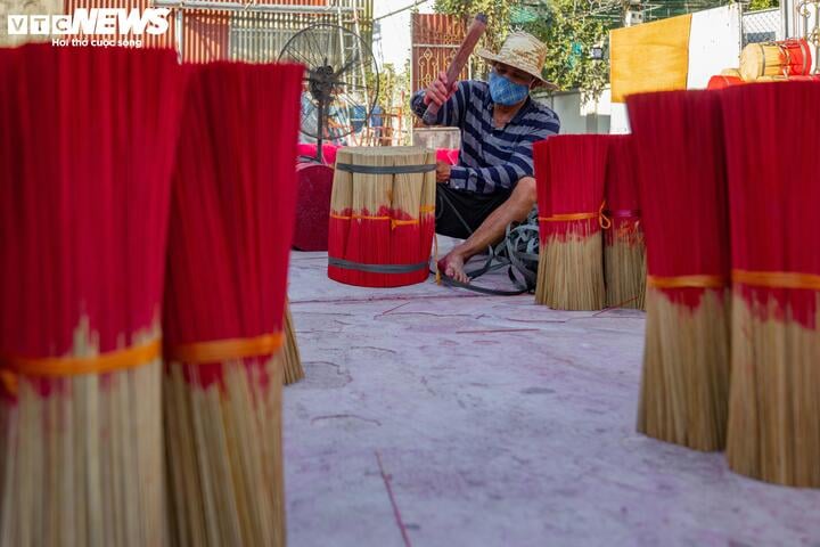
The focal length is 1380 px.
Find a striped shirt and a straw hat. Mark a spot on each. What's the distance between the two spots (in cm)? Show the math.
Striped shirt: at (488, 141), depth ≈ 453.4 cm
Straw hat: at (522, 55), depth ≈ 431.9 cm
Difference across the image ≈ 26.7 cm
Depth difference = 453.4 - 431.9 = 21.5 cm
Straight-line distance = √(difference across the image² + depth difference²) = √(26.7² + 21.5²) = 34.3 cm
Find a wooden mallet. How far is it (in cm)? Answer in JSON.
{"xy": [459, 62], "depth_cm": 427.2}
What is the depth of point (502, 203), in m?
4.493
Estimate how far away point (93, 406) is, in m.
2.124
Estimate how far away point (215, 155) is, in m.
2.232
